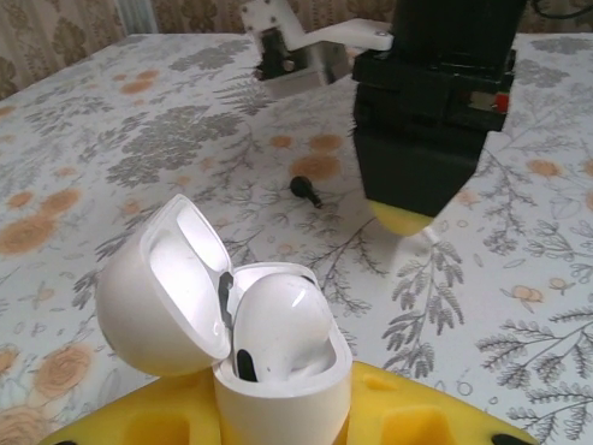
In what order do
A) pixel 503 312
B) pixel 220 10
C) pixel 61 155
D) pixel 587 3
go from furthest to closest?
pixel 220 10 > pixel 587 3 > pixel 61 155 > pixel 503 312

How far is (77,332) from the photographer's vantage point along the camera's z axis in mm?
252

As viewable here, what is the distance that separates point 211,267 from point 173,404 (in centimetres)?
2.8

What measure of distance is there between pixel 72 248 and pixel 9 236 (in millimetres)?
60

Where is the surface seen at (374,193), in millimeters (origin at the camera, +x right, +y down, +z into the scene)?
(39, -15, 237)

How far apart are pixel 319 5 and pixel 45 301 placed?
1.908ft

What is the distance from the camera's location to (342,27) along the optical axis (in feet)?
0.743

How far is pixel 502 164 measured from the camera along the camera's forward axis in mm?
345

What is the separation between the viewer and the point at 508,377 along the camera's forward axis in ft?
0.687

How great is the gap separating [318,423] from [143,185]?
1.095 ft

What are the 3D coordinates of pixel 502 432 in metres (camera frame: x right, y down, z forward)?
(0.028, 0.029, 0.066)

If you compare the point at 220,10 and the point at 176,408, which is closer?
the point at 176,408

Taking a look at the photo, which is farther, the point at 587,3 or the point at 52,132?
the point at 587,3

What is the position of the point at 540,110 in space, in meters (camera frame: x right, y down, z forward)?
(0.208, -0.096, 0.405)

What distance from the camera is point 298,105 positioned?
465 millimetres

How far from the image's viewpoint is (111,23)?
752 mm

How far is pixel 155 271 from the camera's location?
0.220 feet

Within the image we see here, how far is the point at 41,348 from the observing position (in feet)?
0.804

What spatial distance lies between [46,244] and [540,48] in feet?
1.731

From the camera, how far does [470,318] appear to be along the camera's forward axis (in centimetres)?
23.7

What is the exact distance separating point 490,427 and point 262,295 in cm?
3.7

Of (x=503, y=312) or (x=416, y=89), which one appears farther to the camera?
(x=503, y=312)

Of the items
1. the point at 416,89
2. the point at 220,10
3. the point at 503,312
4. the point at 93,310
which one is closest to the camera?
the point at 416,89
